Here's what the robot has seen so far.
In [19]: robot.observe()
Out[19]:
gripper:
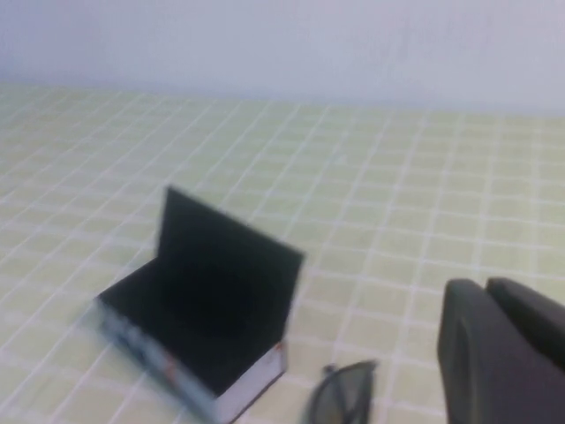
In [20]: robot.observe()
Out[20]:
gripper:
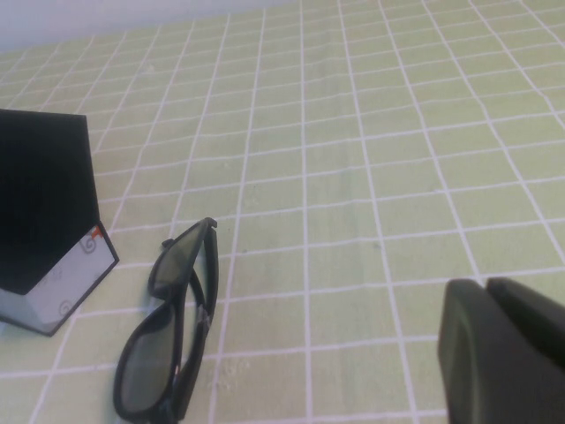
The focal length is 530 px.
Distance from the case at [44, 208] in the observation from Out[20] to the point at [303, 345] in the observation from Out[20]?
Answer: 19cm.
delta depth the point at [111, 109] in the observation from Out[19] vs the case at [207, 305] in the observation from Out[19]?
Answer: 48cm.
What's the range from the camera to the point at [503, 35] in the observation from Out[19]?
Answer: 70cm.
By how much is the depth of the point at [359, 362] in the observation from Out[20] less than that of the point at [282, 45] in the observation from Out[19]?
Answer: 54cm.
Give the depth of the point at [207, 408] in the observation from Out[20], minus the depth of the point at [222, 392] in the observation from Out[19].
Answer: -11cm.
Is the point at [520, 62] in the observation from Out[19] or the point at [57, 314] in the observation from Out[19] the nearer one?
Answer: The point at [57, 314] in the observation from Out[19].
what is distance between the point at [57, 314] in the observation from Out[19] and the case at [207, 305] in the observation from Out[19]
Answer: 18cm.
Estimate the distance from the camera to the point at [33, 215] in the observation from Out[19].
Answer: 69cm.
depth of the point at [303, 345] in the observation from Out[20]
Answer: 30cm.
